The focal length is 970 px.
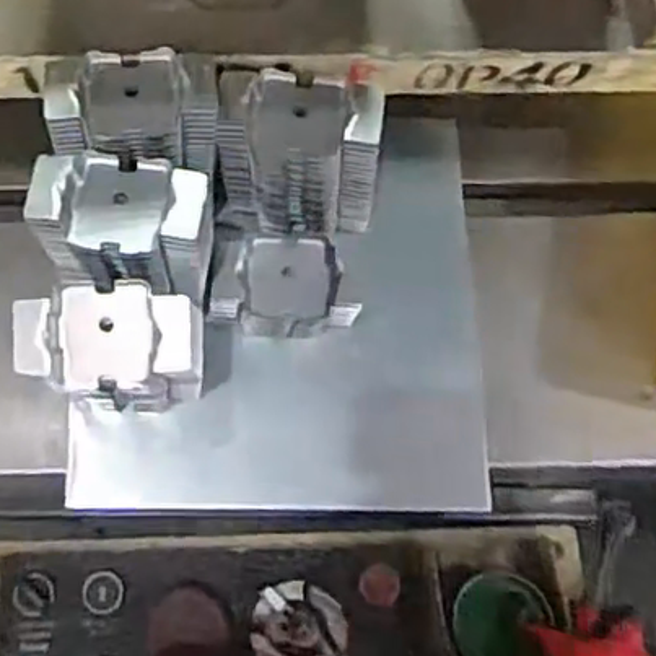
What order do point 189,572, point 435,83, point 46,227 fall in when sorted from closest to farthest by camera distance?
point 46,227 < point 435,83 < point 189,572

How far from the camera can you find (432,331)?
0.64 meters

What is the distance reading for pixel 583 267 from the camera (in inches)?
26.45

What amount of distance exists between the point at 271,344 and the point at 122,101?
0.629ft

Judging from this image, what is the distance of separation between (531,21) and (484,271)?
6.62 inches

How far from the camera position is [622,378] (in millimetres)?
667

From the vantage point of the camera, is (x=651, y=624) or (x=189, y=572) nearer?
(x=189, y=572)

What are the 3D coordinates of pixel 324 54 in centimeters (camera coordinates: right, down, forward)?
(-0.2, -15.4, 54.3)

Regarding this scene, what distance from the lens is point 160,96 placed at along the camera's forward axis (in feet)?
1.73

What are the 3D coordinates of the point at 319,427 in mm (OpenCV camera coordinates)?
(-6, 63, 632)

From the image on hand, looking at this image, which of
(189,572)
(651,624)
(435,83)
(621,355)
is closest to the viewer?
(435,83)

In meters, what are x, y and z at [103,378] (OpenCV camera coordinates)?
(-0.116, 0.026, 0.494)

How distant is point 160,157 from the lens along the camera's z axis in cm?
51.8

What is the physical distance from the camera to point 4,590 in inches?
28.14

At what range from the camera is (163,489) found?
616mm

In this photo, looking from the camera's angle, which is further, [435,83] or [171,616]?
[171,616]

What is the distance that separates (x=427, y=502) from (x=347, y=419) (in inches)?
2.81

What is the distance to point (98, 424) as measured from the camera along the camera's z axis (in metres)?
0.61

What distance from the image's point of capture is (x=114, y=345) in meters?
0.49

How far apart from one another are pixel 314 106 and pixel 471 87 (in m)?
0.11

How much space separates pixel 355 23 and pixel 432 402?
0.24 meters

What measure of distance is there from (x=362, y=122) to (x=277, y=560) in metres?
0.37
